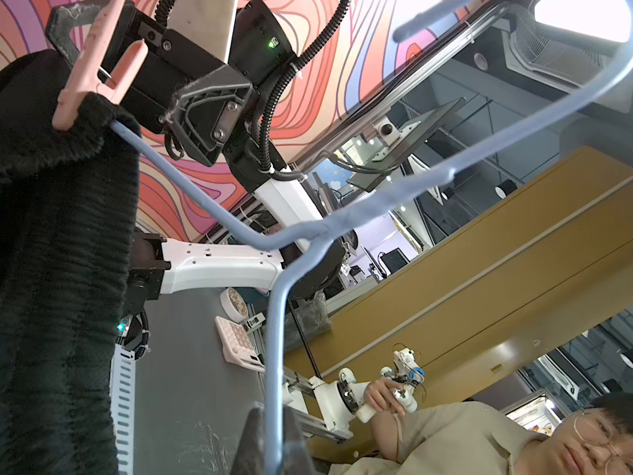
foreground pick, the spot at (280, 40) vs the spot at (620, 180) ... the spot at (280, 40)
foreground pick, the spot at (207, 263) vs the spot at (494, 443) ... the spot at (207, 263)
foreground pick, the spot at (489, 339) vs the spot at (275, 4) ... the spot at (275, 4)
